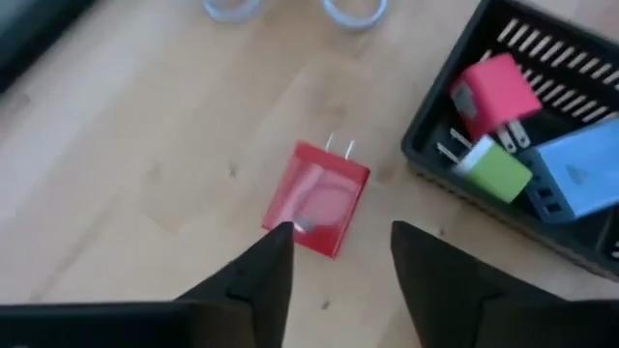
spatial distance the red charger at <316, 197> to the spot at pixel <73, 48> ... 0.218 meters
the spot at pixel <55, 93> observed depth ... 0.224 meters
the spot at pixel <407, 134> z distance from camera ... 0.156 meters
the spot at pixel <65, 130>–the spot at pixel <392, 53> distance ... 0.239 meters
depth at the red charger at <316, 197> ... 0.176 meters
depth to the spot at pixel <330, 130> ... 0.215 meters
